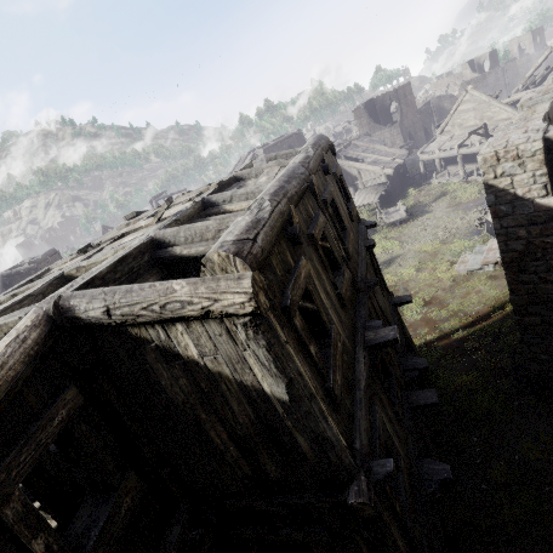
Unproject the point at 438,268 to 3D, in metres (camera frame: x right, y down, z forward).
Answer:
(9.01, -0.38, 22.42)

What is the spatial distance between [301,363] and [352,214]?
7.10 metres

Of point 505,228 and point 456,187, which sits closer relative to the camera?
point 505,228

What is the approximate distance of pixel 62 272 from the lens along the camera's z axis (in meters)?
6.82

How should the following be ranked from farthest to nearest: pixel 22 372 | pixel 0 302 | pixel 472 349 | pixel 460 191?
pixel 460 191
pixel 472 349
pixel 0 302
pixel 22 372

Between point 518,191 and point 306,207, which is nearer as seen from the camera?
point 306,207

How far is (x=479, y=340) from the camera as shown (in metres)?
15.8

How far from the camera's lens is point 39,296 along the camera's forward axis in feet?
20.5

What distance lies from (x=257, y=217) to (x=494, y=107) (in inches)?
1333

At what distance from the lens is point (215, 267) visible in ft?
12.2

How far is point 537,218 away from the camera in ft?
31.9

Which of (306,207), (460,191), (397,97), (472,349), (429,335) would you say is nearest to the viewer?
(306,207)

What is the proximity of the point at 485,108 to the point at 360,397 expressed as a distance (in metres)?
34.0

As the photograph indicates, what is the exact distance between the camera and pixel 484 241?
22.9 m

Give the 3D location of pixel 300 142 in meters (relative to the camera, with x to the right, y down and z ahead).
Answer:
(2.95, -17.72, 52.79)

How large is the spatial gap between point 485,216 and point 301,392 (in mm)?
25823

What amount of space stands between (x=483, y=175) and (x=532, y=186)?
107cm

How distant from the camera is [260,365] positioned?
12.6 ft

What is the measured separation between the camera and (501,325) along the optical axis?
52.3 ft

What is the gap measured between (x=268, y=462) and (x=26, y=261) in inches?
1187

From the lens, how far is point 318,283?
19.2 feet

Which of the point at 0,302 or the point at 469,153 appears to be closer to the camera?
the point at 0,302

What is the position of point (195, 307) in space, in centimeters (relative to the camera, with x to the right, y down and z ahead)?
(-79, 31, 370)
